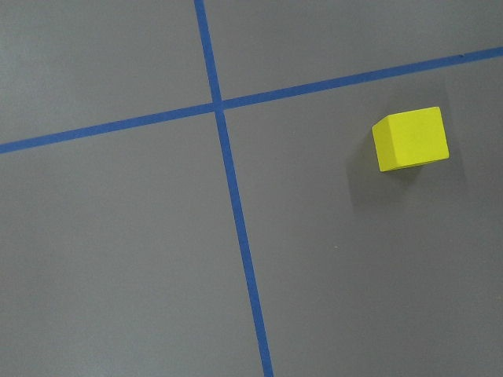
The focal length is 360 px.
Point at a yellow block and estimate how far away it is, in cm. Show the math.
Location: (409, 137)
Edge pixels: (404, 112), (415, 165)
Apparent span = sqrt((415 - 404)^2 + (165 - 112)^2) = 54 px
True span: about 4.9 cm
Distance from the camera = focal length * true span / apparent span = 360 * 4.9 / 54 = 32.7 cm
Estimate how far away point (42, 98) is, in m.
0.40
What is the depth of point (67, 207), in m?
0.39
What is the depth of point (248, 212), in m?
0.39
